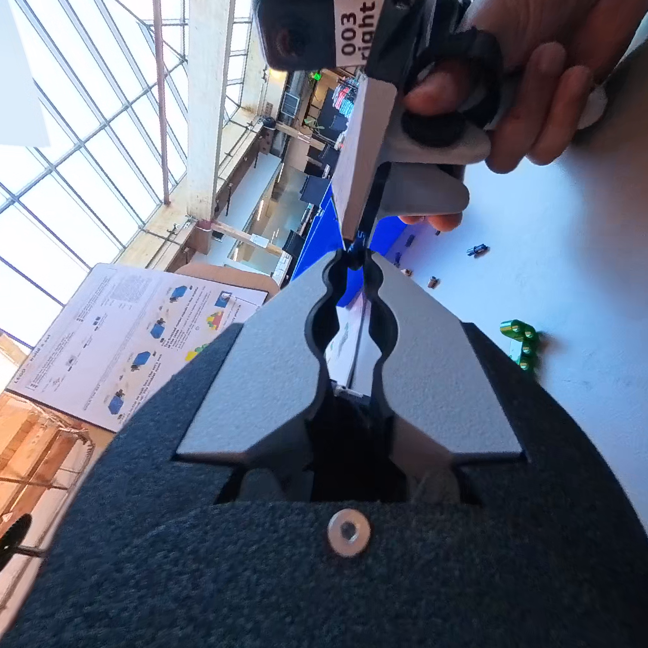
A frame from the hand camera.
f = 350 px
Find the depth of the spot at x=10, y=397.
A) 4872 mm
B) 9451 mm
A
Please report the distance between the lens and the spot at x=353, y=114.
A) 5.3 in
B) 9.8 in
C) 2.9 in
A
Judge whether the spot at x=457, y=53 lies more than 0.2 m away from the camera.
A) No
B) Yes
A
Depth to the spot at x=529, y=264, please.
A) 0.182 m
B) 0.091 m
A
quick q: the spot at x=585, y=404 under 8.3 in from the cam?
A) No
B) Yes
B
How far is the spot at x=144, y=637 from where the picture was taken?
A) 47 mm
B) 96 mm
A
